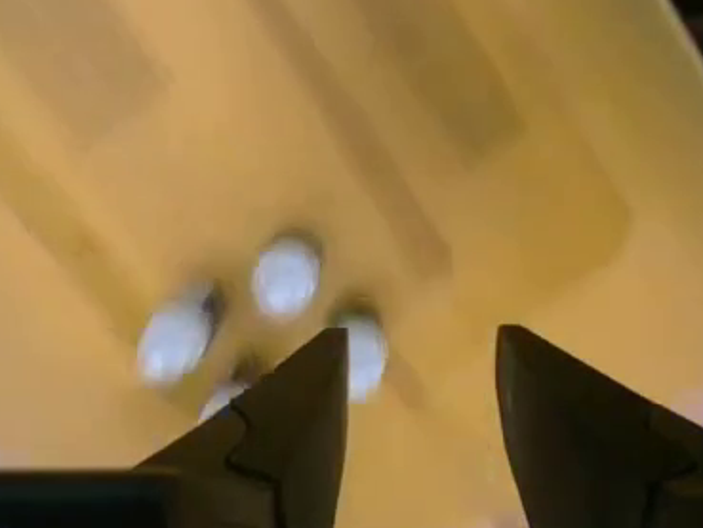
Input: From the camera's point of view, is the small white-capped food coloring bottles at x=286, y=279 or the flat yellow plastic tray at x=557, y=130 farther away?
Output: flat yellow plastic tray
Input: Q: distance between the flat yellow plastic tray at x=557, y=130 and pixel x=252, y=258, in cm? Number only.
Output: 10.7
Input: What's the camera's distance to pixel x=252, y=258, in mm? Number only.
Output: 203
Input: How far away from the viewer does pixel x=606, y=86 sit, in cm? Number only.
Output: 19.2
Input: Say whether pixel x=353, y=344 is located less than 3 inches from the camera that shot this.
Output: Nope
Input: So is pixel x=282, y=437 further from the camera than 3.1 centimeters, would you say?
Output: Yep
